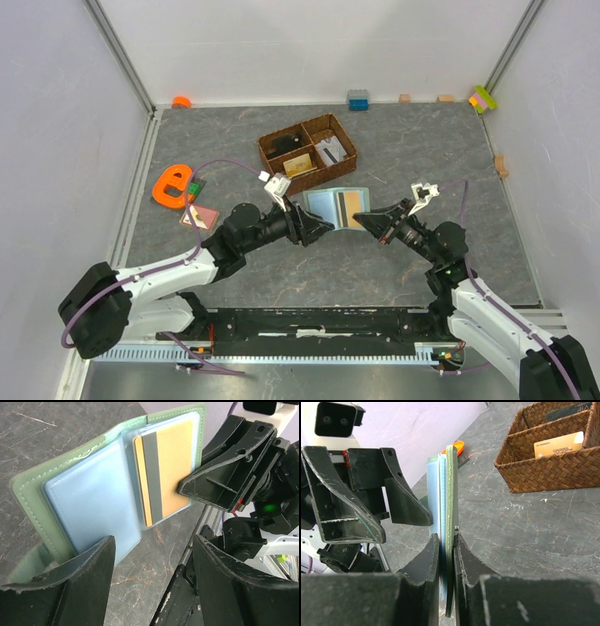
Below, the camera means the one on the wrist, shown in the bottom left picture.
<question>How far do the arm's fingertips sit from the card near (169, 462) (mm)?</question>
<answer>65</answer>
